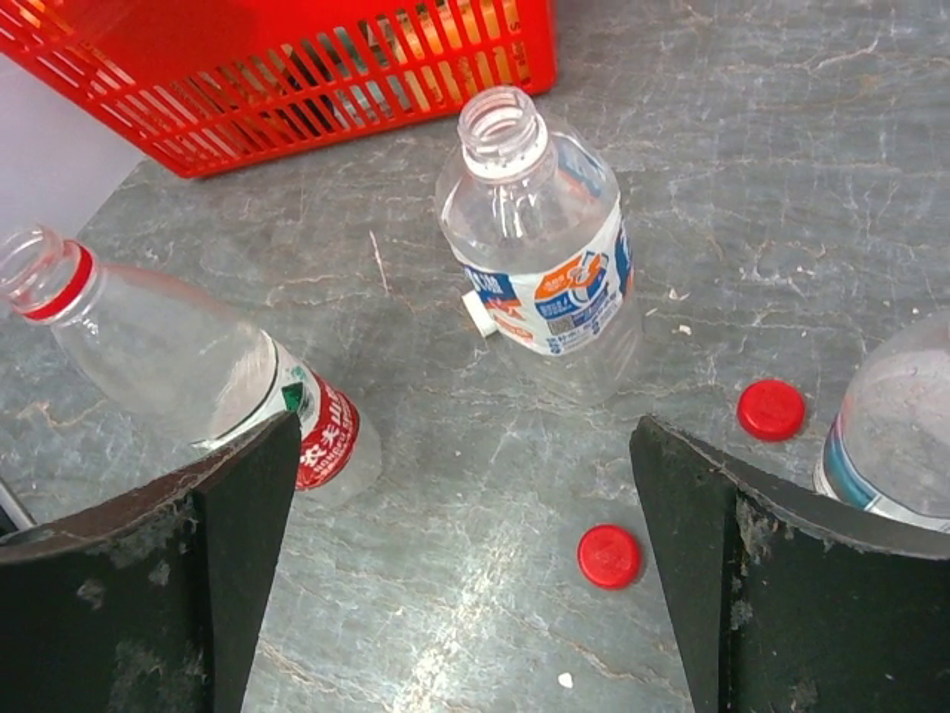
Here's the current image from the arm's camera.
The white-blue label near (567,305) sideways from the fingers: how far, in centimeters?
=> 4 cm to the right.
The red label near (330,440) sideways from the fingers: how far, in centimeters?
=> 7 cm to the left.
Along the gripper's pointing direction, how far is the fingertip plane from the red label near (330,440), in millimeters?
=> Roughly 82 mm.
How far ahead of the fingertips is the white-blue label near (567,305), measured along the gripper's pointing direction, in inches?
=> Roughly 4 in.
